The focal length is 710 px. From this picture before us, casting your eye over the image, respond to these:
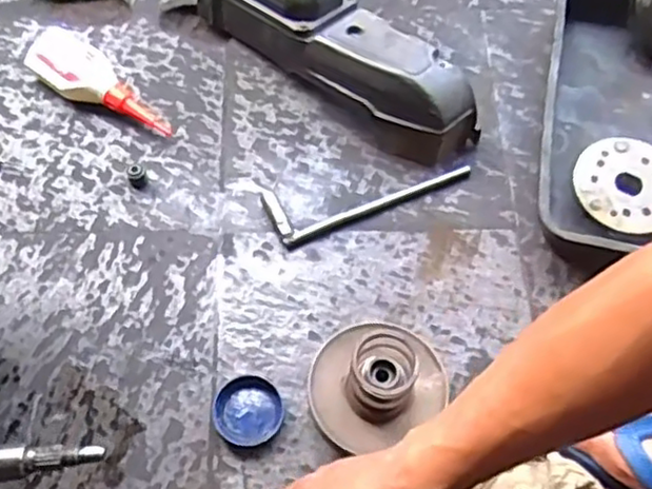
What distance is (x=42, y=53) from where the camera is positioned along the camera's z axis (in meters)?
0.764

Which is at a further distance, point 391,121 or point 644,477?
point 391,121

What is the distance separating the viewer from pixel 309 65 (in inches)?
29.11

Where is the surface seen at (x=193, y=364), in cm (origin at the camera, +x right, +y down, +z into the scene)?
(-12.1, 10.9, 64.2)

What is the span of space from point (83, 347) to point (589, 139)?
0.558 metres

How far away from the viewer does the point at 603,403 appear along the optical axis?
397 millimetres

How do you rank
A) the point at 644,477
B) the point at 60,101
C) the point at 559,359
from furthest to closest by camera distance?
the point at 60,101, the point at 644,477, the point at 559,359

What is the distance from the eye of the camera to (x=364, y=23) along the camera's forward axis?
2.416 feet

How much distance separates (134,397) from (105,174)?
0.791 ft

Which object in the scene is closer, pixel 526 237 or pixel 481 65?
pixel 526 237

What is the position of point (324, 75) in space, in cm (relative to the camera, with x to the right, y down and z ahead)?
(-0.1, -17.5, 73.1)

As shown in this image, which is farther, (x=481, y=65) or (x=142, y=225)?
(x=481, y=65)

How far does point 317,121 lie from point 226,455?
36.1 centimetres

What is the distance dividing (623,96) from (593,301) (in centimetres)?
46.8

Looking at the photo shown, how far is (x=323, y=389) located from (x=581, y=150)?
38.5 cm

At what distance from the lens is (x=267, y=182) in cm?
72.8

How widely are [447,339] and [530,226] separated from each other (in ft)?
0.503

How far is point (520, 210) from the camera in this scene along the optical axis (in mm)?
723

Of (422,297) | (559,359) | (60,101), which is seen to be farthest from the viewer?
(60,101)

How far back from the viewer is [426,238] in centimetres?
70.5

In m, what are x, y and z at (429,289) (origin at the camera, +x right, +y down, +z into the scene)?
(0.099, 0.043, 0.682)

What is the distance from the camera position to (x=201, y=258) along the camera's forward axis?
2.263ft

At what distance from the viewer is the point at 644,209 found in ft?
2.269
